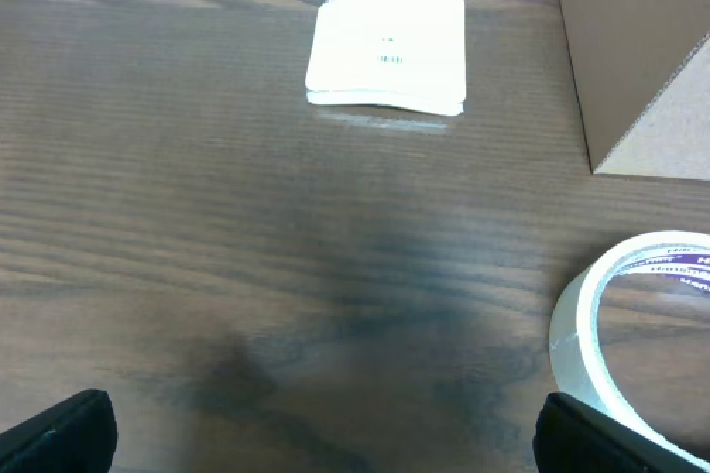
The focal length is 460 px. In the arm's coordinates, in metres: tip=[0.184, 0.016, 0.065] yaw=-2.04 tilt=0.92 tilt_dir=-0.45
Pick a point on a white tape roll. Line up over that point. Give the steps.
White tape roll: pixel (699, 259)
Spot straight below the gripper: (322, 445)
Gap right in the image ≈ 0.144 m
Gap up in the image ≈ 0.065 m
Image right, in the arm's axes = (cos(yaw), sin(yaw)) = (cos(-2.04), sin(-2.04)) = (-0.452, -0.892)
Image up, in the arm's axes = (-sin(yaw), cos(yaw)) = (0.892, -0.452)
Move = gap right × image right + gap up × image up = 0.144 × (-0.452, -0.892) + 0.065 × (0.892, -0.452) = (-0.007, -0.158) m
Target = tip + move = (0.184, 0.016) + (-0.007, -0.158) = (0.177, -0.142) m
Length of the move = √((-0.007)² + (-0.158)²) = 0.158 m
Lined up before the move (within 0.02 m)? 0.158 ≥ 0.02, so no
